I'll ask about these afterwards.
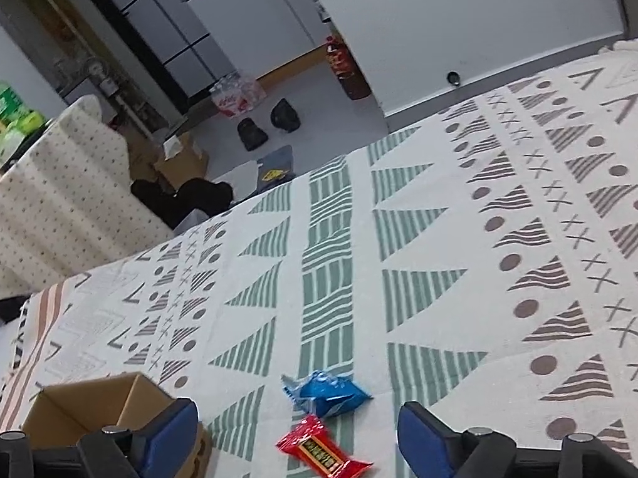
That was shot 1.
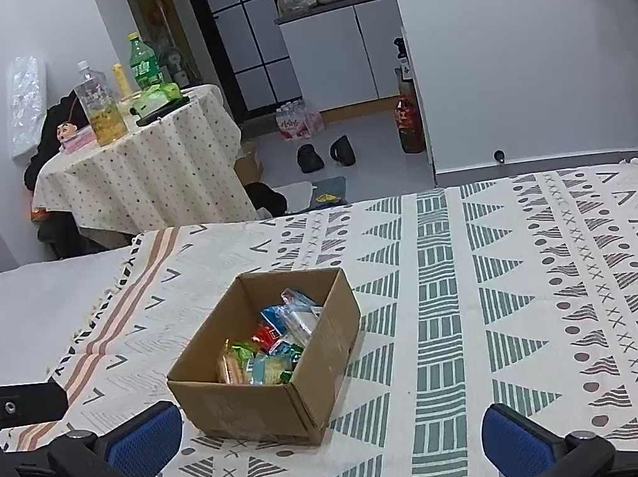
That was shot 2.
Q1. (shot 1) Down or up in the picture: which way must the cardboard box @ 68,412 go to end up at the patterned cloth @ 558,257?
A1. up

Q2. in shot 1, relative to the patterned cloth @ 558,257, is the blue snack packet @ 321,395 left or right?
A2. left

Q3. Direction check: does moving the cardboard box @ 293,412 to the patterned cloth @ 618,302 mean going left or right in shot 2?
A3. right

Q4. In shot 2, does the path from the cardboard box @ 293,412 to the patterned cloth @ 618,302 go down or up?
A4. up

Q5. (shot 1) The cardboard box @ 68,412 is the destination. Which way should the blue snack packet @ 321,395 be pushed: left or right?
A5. left

